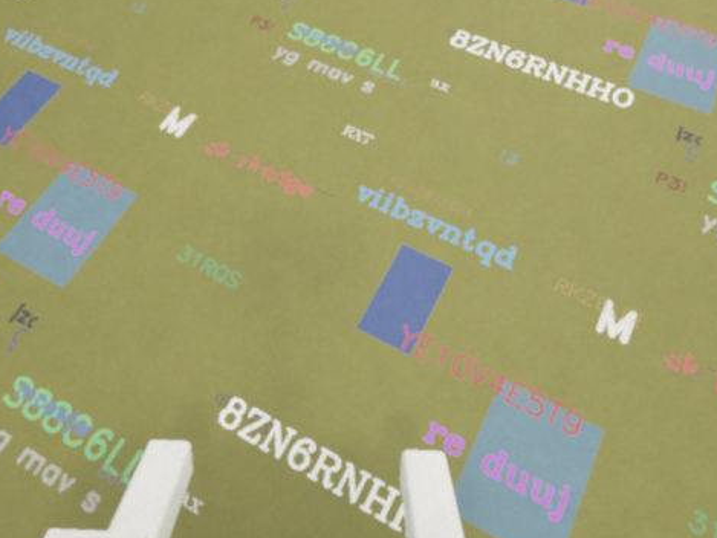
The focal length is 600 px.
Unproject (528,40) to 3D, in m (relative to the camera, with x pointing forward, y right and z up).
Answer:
(0.299, 0.085, 0.115)

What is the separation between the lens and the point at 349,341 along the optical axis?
234mm

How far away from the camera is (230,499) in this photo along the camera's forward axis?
0.211 m

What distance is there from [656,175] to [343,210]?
0.138m

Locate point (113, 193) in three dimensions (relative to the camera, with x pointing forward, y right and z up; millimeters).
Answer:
(261, -110, 34)

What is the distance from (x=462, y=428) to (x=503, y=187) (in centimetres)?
10.6

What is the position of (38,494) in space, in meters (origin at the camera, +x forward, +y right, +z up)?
(0.211, -0.113, -0.079)

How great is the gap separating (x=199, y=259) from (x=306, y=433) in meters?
0.084

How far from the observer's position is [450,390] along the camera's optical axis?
0.746 ft

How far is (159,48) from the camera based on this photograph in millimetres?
296

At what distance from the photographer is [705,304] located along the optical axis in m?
0.242

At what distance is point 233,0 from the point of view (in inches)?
12.21

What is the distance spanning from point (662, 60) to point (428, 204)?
0.469ft

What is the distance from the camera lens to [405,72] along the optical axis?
0.290 m

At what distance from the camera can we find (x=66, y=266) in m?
0.246

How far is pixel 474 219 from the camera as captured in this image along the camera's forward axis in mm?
257
